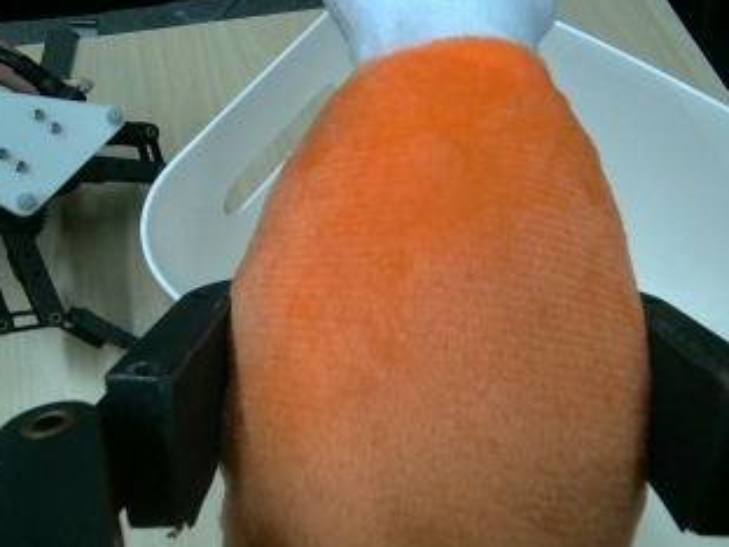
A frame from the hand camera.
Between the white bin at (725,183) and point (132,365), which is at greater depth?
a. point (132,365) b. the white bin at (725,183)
b
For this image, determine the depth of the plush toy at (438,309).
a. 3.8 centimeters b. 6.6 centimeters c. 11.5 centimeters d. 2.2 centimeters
b
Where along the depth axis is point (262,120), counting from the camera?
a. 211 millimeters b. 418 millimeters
a
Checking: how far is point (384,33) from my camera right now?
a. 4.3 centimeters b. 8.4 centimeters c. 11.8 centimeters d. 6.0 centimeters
b
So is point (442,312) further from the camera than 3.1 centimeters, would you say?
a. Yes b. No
a
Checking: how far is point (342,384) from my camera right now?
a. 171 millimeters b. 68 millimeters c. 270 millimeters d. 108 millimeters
b
